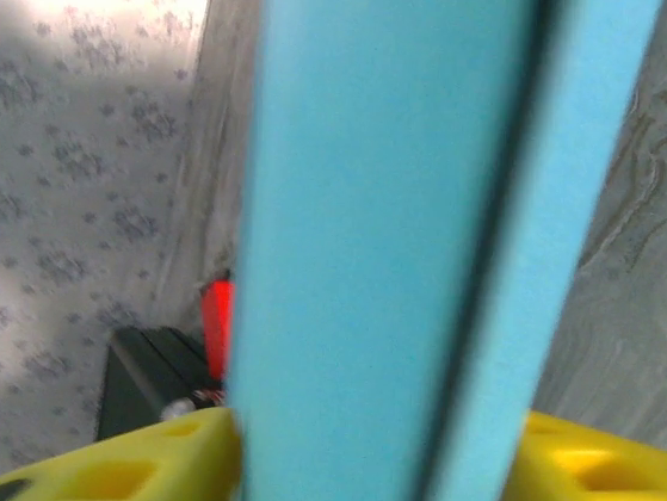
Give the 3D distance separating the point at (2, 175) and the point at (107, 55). around 15.8 cm
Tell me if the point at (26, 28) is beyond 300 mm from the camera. yes
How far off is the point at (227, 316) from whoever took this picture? around 31.6 cm
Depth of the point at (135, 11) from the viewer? around 48.6 cm
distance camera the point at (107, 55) around 48.4 cm
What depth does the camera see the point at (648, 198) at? around 13.4 cm
